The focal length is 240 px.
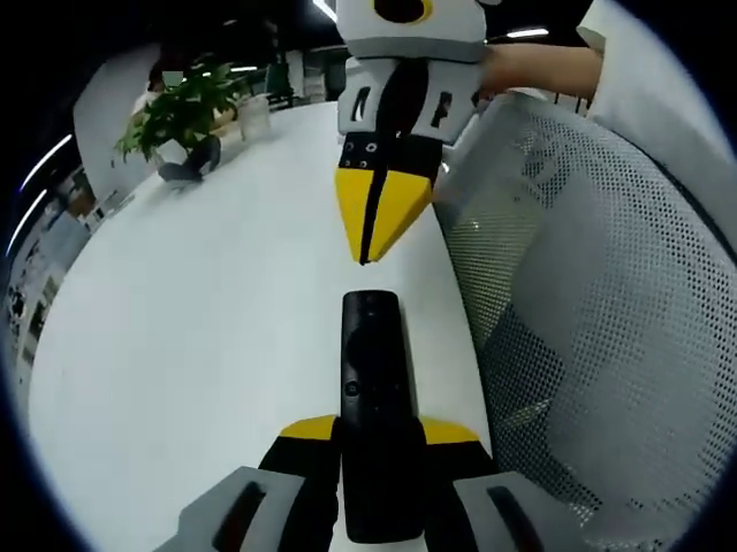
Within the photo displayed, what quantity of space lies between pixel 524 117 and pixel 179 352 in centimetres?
36.1

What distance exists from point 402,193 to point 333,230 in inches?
5.53

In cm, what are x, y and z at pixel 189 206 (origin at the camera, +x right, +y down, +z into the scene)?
(-33.9, -15.9, 31.1)

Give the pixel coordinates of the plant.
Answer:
(179,116)

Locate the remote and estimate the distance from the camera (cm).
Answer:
[371, 392], 11.6 cm

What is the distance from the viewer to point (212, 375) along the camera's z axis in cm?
14.2

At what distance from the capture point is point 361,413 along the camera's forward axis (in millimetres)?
110

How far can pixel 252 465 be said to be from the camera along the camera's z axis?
0.107m

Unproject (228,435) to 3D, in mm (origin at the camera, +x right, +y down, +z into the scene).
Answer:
(-99, 91, 117)

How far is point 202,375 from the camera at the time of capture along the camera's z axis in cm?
14.1

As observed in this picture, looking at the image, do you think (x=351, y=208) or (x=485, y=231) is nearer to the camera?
(x=351, y=208)

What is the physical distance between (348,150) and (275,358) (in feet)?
0.456

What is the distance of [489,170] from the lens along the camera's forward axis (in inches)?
7.38

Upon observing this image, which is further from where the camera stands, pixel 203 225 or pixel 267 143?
pixel 267 143

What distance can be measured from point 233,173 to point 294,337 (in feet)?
1.393

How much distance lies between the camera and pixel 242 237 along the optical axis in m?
0.238

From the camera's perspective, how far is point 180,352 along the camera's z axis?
0.150 metres

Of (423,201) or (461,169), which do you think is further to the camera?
(461,169)

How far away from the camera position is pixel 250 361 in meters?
0.151

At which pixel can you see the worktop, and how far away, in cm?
[209, 335], 16.3 cm
